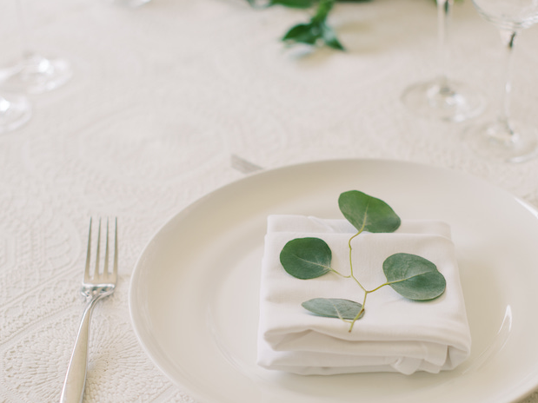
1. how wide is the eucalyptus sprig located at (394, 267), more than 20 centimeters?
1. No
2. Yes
1
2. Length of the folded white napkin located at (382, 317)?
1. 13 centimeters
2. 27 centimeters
1
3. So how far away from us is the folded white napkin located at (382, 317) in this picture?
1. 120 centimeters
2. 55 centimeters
2
